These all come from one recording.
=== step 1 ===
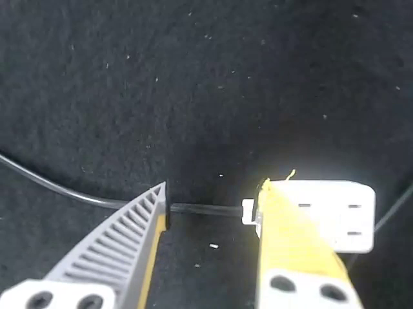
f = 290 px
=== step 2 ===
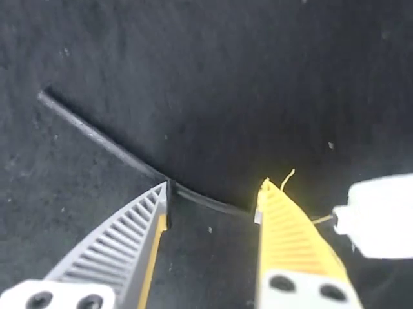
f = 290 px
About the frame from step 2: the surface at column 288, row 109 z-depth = 0.115 meters.
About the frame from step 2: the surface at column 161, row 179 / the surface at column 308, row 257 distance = 0.065 meters.
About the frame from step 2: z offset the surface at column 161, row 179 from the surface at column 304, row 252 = 0.040 meters.
